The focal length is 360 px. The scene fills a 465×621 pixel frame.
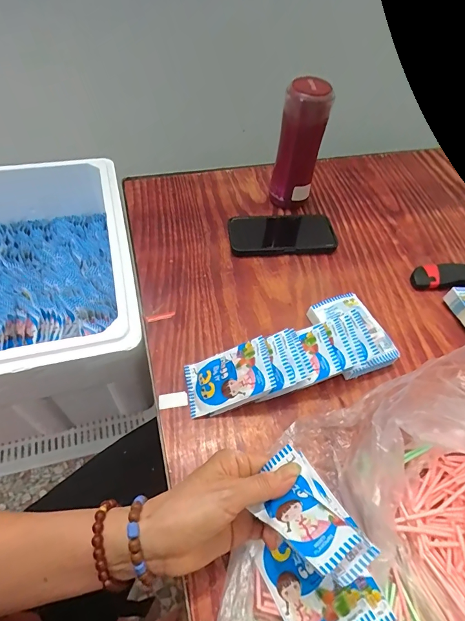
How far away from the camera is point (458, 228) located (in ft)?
2.067

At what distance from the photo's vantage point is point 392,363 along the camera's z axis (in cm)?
45.3

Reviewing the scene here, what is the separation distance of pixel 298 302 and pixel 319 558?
331 mm

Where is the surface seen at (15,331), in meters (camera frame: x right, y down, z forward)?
(-0.364, 0.035, 0.607)

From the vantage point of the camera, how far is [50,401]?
49.1cm

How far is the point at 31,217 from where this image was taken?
0.710m

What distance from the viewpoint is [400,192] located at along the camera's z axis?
673 millimetres

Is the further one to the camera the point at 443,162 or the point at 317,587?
the point at 443,162

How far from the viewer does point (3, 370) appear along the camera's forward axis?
42.0cm

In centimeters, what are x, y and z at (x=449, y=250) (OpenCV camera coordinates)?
(35.5, -9.8, 59.4)

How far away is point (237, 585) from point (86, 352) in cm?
29.0

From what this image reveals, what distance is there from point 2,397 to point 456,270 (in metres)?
0.653

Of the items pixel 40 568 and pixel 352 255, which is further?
pixel 352 255

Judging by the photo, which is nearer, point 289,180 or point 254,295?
point 254,295

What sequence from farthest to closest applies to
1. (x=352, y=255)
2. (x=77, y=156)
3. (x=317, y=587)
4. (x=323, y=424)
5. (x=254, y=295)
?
1. (x=77, y=156)
2. (x=352, y=255)
3. (x=254, y=295)
4. (x=323, y=424)
5. (x=317, y=587)

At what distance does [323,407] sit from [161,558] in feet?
0.768

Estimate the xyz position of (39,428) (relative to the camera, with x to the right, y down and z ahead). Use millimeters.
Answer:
(-294, 180, 553)

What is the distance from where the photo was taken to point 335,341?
417mm

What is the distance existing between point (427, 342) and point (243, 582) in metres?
0.355

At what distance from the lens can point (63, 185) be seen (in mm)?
676

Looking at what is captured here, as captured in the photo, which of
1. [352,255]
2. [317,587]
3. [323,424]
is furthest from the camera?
[352,255]

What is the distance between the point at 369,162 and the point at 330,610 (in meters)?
0.729

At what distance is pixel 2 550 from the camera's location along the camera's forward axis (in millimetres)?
258
